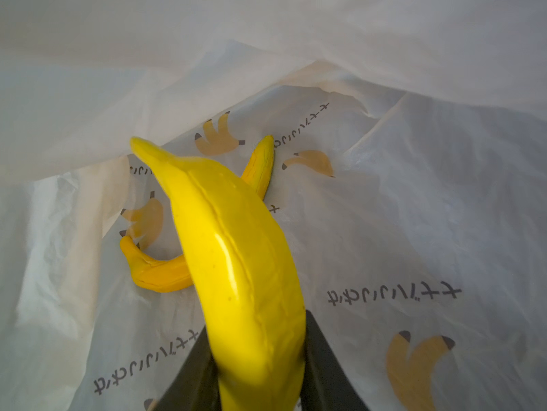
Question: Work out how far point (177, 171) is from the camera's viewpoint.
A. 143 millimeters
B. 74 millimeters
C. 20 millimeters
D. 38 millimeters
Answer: B.

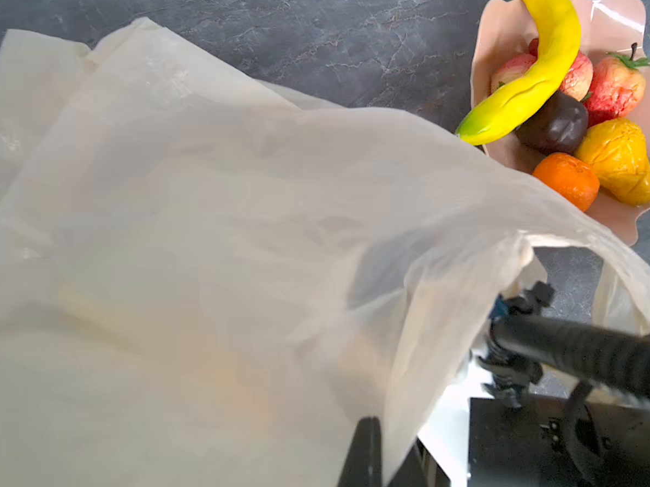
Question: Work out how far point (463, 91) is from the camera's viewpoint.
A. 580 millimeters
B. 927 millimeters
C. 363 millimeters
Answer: C.

